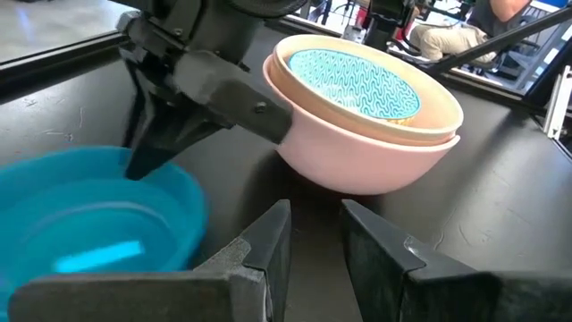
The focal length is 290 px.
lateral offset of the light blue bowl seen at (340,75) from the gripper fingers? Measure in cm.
Right by 4.4 centimeters

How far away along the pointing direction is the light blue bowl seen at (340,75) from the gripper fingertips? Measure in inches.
Approx. 8.8 inches

